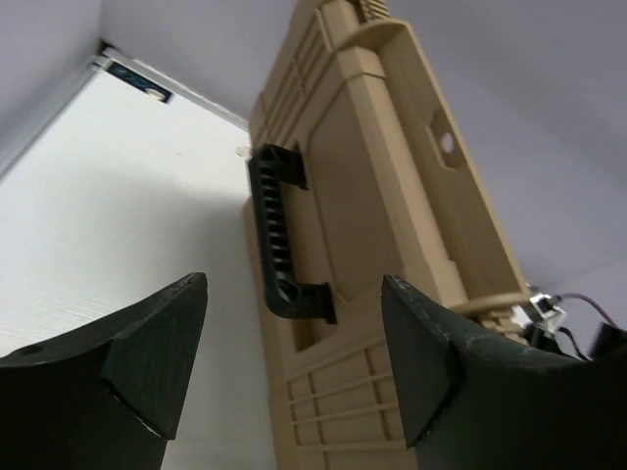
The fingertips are 0.391 meters off the table.
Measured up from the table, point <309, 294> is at 0.298 meters.
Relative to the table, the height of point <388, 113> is 0.386 meters.
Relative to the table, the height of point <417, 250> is 0.384 meters.
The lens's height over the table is 0.513 meters.
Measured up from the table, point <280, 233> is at 0.294 meters.
